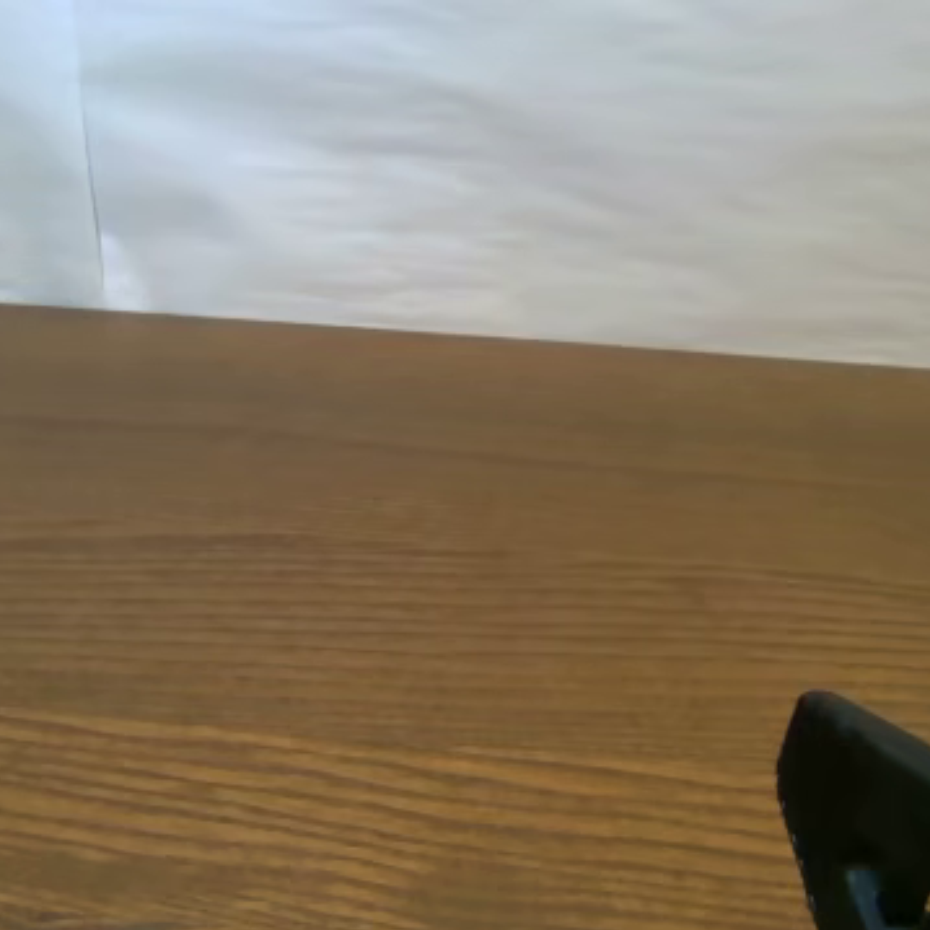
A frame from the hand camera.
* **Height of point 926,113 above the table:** 0.172 m.
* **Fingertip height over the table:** 0.173 m.
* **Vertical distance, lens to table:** 0.252 m.
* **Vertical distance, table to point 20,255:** 0.037 m.
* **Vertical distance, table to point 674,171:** 0.127 m.
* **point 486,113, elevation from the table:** 0.155 m.
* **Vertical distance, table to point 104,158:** 0.111 m.
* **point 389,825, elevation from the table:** 0.000 m.
